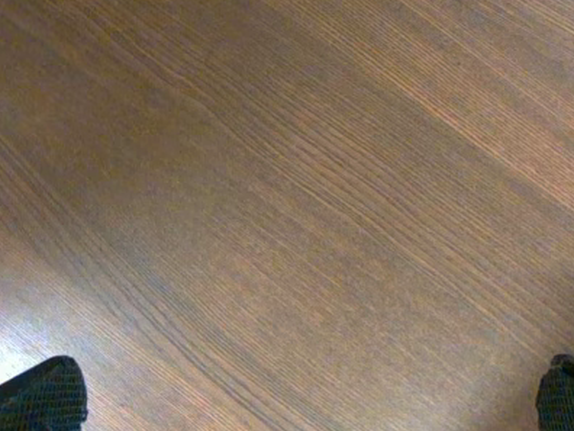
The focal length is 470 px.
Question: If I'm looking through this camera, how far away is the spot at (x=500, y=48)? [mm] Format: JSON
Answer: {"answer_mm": 358}

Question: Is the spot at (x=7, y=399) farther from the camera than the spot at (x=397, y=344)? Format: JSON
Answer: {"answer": false}

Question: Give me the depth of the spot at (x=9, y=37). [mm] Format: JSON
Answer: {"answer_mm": 415}

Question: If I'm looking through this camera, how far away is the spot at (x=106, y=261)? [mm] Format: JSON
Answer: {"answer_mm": 389}

